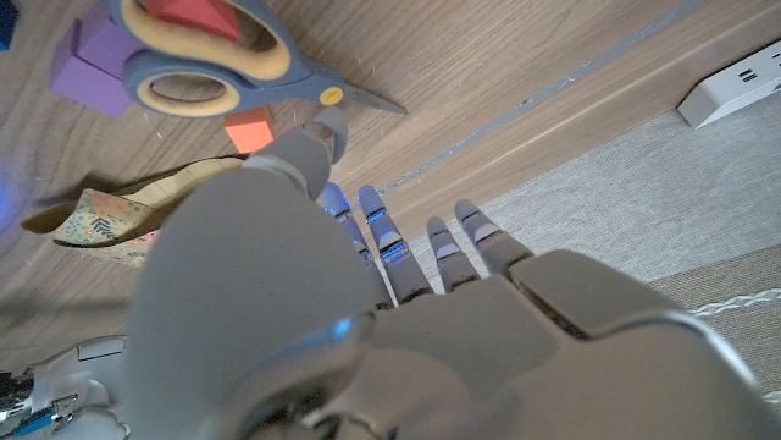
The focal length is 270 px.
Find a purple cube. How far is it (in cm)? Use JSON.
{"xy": [92, 80], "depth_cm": 13.6}
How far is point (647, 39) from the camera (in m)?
0.286
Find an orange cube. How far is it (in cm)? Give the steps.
Position in the image: (248, 128)
Edge pixels: (229, 136), (272, 125)
Size in the image = sqrt((272 - 229)**2 + (136 - 125)**2) = 44 px
Real size ~ 3.0 cm
Distance = focal length * real size / size in the image = 270 * 3.0 / 44 = 18.4 cm
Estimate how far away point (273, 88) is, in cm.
16.5
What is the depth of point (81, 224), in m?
0.201
